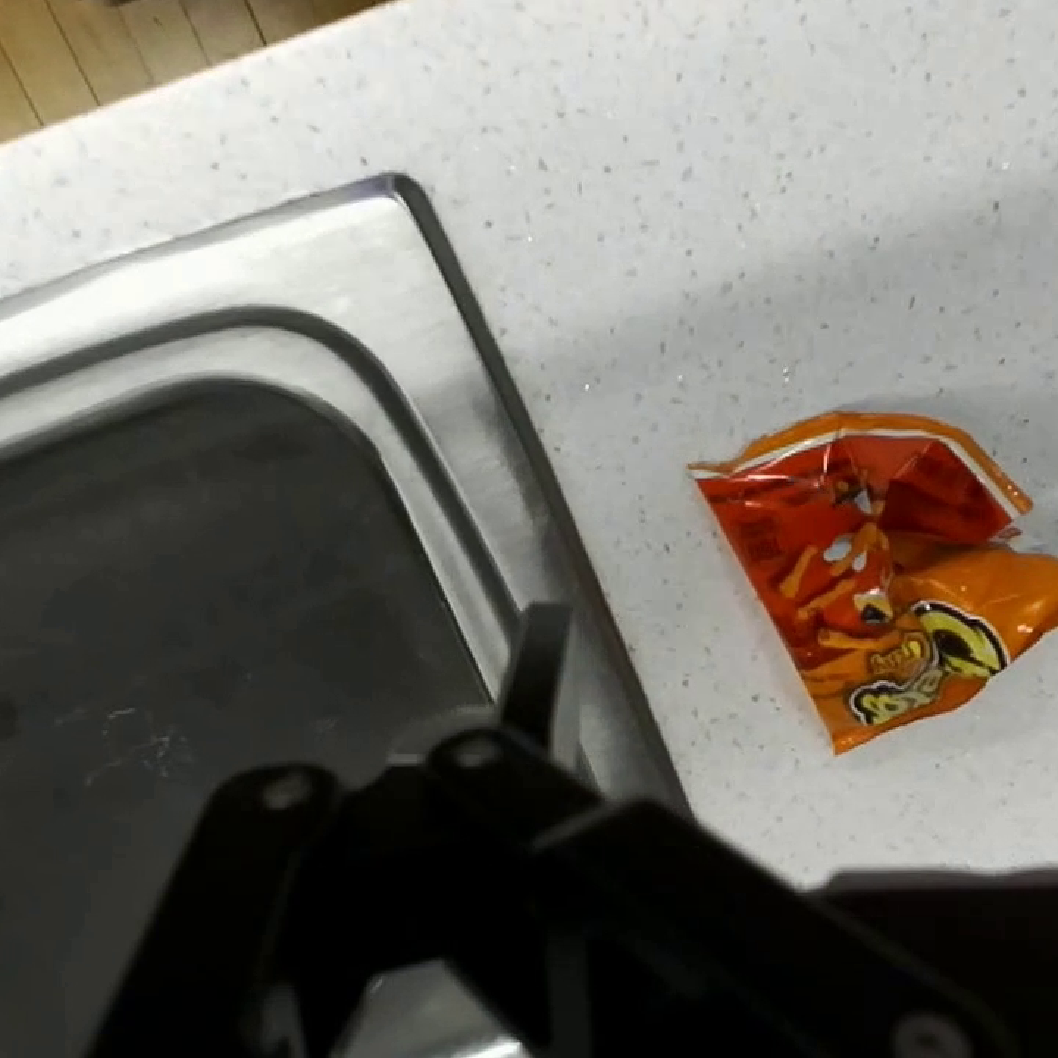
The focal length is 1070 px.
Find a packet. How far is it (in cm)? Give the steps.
Pixel: (864, 504)
Opposite edges: (846, 414), (985, 682)
Span in the image = √((985 - 846)² + (682 - 414)²) = 302 px
Physical span ≈ 9.5 cm
Distance = focal length × physical span / span in the image = 1070 × 9.5 / 302 = 33.7 cm
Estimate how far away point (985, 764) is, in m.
0.42
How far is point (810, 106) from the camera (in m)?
0.33
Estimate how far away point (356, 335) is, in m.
0.33
